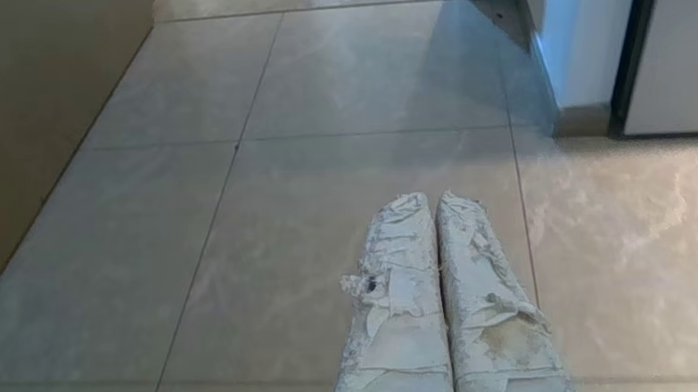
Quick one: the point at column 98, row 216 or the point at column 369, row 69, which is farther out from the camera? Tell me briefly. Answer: That's the point at column 369, row 69.
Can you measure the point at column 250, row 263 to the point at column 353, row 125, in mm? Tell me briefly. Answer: 434 millimeters
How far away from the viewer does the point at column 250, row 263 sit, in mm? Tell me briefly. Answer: It's 1071 millimeters away.
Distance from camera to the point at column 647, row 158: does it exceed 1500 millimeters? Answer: No
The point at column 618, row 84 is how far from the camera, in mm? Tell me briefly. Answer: Roughly 1109 millimeters from the viewpoint.
